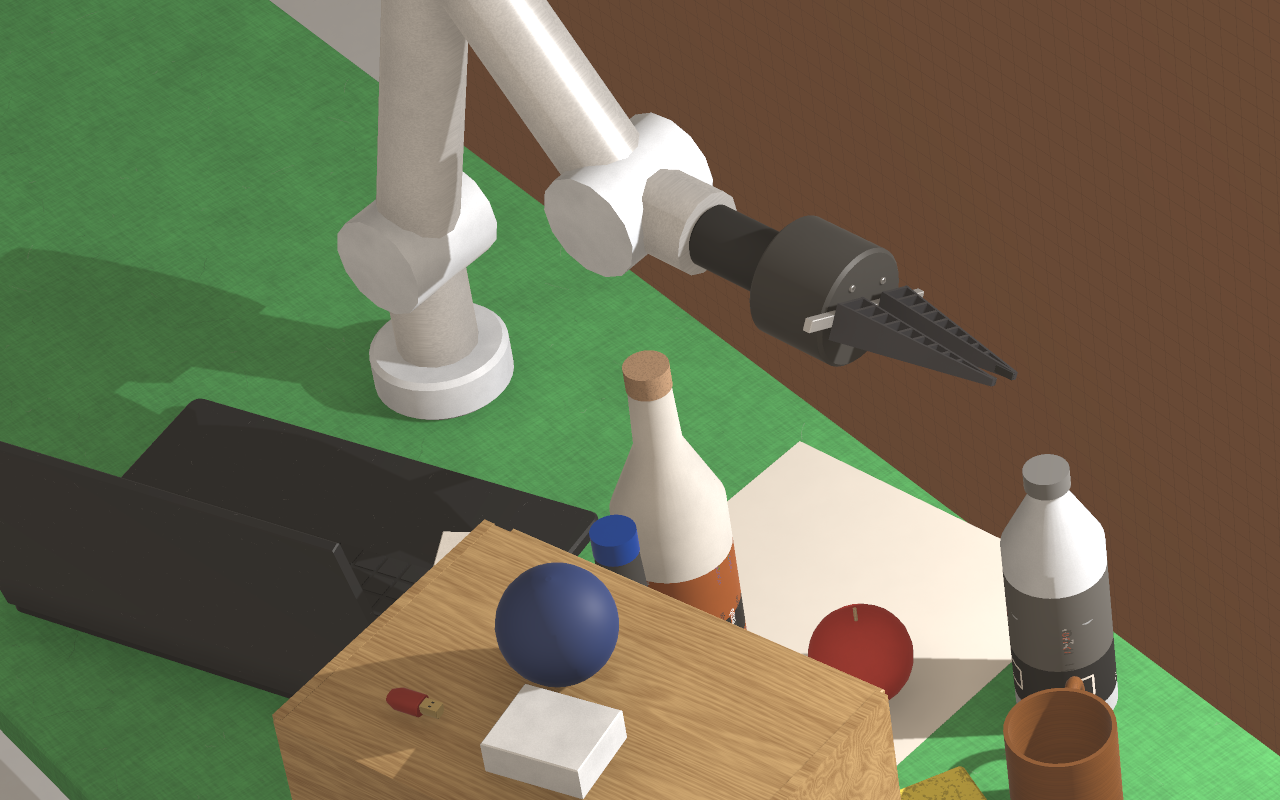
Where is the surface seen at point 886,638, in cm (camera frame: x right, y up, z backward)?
(16.2, -15.7, -311.8)

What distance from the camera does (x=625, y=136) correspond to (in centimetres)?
317.0

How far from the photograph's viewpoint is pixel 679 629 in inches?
110.44

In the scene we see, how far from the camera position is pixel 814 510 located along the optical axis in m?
3.312

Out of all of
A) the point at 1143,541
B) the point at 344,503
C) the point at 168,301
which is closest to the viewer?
the point at 344,503

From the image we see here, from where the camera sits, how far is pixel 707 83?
410.8cm

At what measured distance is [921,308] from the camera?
121.79 inches

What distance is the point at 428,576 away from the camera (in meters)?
2.869

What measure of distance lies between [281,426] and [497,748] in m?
0.768

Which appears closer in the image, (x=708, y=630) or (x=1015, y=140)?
(x=708, y=630)

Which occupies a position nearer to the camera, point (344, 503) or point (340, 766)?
point (340, 766)

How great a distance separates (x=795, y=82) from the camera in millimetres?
3972

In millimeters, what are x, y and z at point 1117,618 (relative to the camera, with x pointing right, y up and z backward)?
(398, -182, -3952)

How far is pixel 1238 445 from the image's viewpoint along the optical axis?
3.651m

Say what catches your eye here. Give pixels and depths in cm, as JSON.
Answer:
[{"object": "box", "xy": [553, 741], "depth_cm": 271.2}, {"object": "mug", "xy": [1063, 746], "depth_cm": 305.2}]

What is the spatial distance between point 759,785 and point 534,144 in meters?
1.839

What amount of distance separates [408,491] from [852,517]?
31.9 cm

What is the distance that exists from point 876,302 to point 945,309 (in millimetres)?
852
